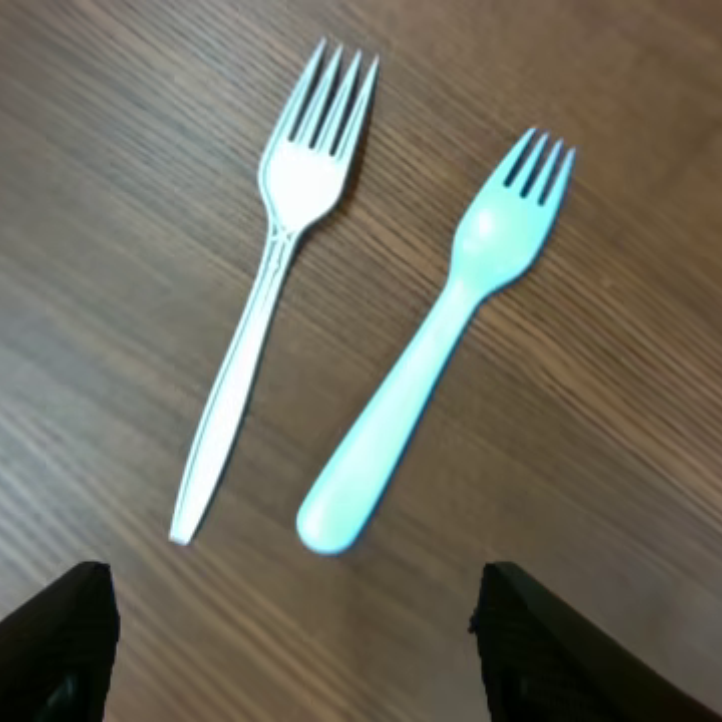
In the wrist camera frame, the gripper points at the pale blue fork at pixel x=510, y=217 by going up.
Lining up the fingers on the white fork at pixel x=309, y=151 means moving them 0.00m right and 0.04m up.
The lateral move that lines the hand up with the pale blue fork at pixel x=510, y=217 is 0.07m right.
